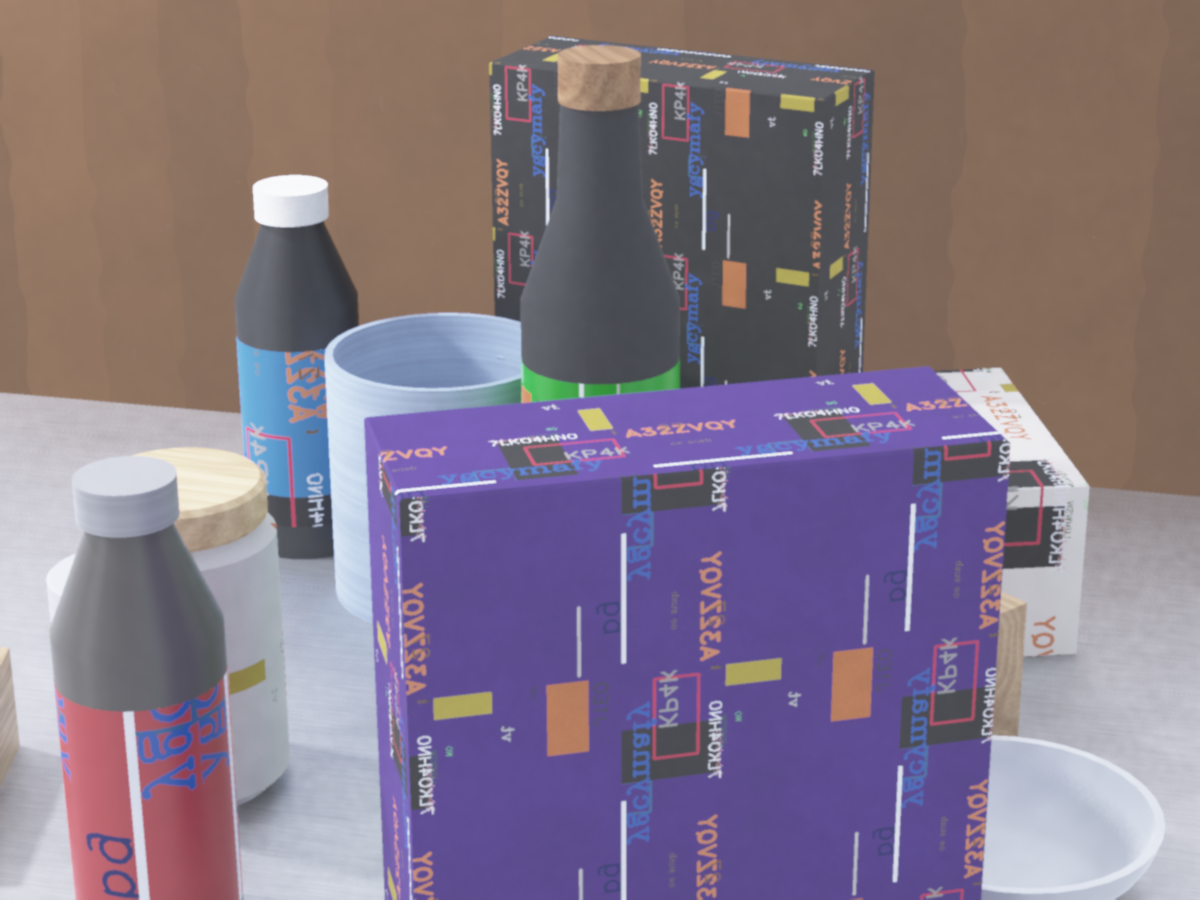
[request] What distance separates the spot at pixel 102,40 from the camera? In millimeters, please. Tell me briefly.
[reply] That's 1395 mm.
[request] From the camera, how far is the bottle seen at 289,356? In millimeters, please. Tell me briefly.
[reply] Somewhere near 991 mm.
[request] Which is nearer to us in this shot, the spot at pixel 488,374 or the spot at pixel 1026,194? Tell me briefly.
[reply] It looks like the spot at pixel 488,374 is nearer.
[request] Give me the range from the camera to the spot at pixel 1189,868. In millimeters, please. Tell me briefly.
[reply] That's 798 mm.
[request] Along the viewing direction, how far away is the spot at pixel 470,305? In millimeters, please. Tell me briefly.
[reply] Around 1402 mm.
